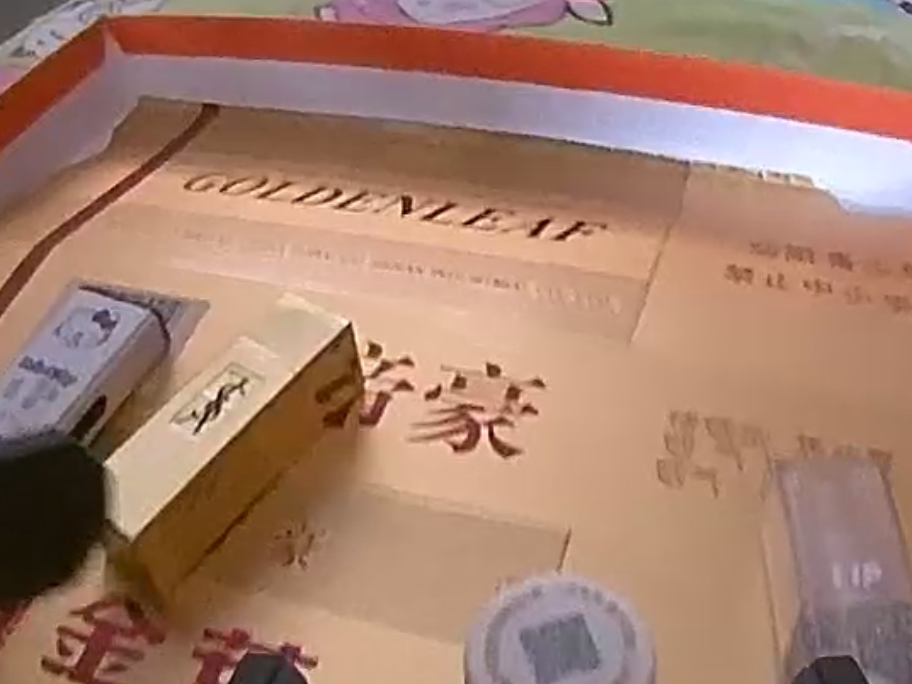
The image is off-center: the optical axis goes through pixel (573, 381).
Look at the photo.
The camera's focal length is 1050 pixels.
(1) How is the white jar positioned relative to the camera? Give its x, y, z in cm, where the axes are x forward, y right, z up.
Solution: (15.4, 0.1, -3.9)
